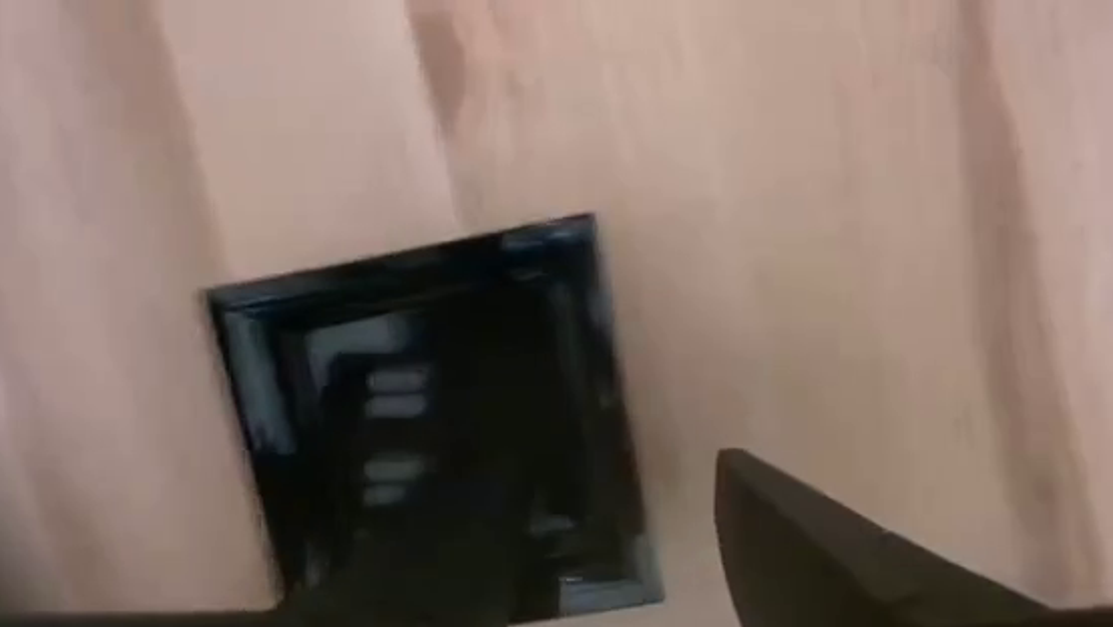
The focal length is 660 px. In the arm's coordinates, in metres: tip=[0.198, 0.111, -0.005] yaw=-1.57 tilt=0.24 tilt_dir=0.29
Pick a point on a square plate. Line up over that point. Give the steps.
Square plate: at (416, 410)
Going straight down, the gripper lands at: (623, 478)
Gap right in the picture ≈ -0.033 m
Gap up in the picture ≈ 0.011 m
Picture right, in the arm's axes = (cos(yaw), sin(yaw)) = (cos(-1.57), sin(-1.57)) = (0.001, -1.000)
Picture up, in the arm's axes = (-sin(yaw), cos(yaw)) = (1.000, 0.001)
Move = gap right * picture right + gap up * picture up = -0.033 * (0.001, -1.000) + 0.011 * (1.000, 0.001) = (0.011, 0.033) m
Goal = tip + move = (0.198, 0.111) + (0.011, 0.033) = (0.209, 0.144) m
Distance to move = sqrt(0.011^2 + 0.033^2) = 0.035 m
Lined up already (within 0.02 m)? 0.035 >= 0.02, so no
